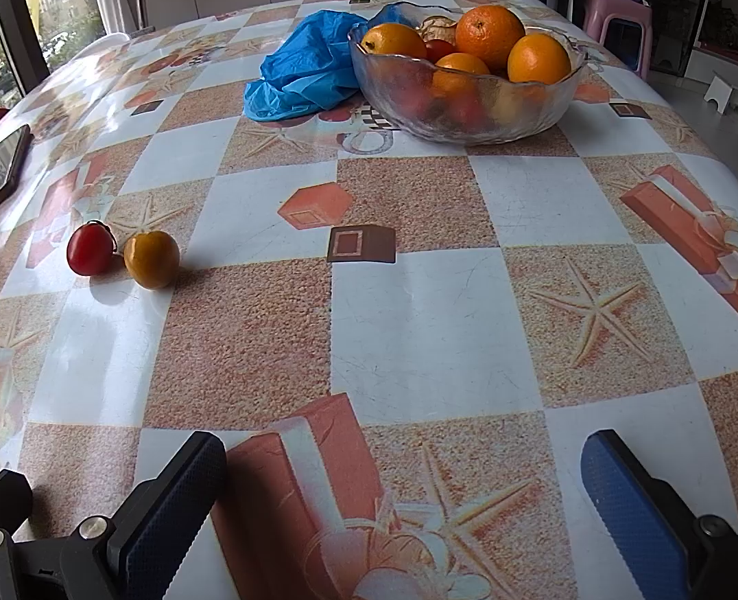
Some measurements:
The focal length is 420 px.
(1) How far is the red fruit @ (90,248) from where the picture was taken?
Solution: 15.3 cm
(2) What distance is the yellow fruit @ (152,259) from the camera at?
Solution: 14.1 cm
(3) Taking depth into account, what's the distance between point (68,406) and the red fruit @ (90,248)?
Solution: 6.7 cm
(4) depth from camera for point (419,432)
Solution: 11.4 cm
(5) Distance of the crumpled blue bag @ (310,62) from the lens?
Solution: 21.9 cm
